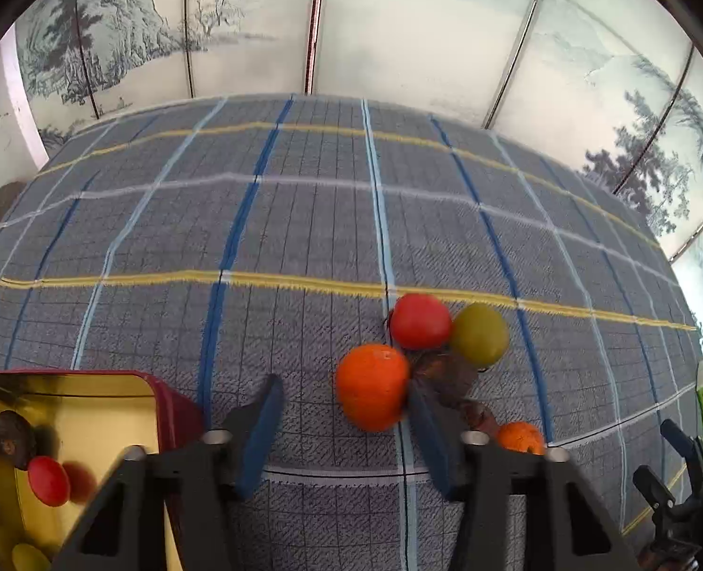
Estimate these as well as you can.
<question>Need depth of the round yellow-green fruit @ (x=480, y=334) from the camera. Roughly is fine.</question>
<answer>0.14 metres</answer>
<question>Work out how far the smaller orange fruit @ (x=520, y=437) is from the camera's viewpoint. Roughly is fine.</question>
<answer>0.11 metres</answer>
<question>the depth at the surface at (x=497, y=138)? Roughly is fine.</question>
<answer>0.39 metres</answer>
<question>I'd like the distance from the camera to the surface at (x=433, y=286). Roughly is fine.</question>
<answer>0.19 metres</answer>
